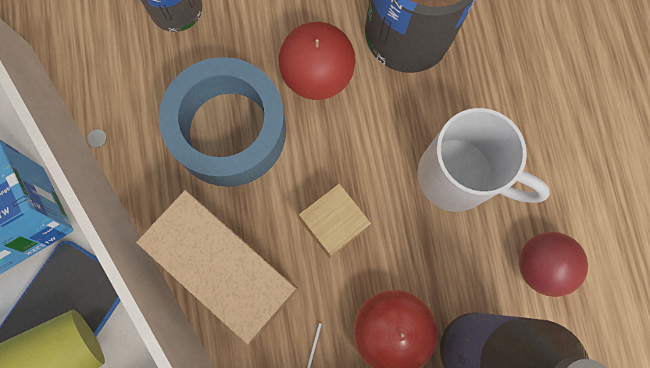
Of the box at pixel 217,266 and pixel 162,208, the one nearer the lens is the box at pixel 217,266.
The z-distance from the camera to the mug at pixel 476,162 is 53.8 centimeters.
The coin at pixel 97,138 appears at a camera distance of 53.9 centimeters.
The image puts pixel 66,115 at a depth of 53.0 centimeters.
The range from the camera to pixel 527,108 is 55.4 centimeters.
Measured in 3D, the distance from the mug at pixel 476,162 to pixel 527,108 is 7.8 centimeters.
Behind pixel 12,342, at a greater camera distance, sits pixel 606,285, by 7.8 centimeters.
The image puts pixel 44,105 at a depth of 47.2 centimeters.
